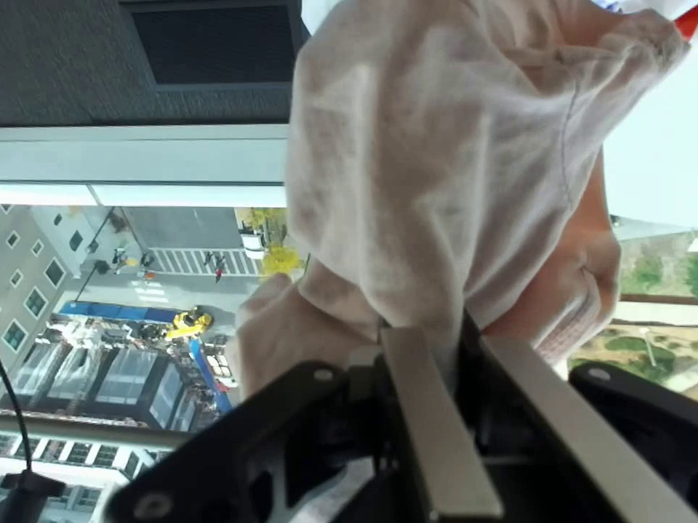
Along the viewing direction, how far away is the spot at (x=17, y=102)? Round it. ~5 ft
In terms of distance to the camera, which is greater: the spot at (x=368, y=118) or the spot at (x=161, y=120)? the spot at (x=161, y=120)
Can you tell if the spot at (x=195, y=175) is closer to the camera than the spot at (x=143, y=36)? no
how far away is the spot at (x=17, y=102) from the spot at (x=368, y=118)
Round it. ~6 ft
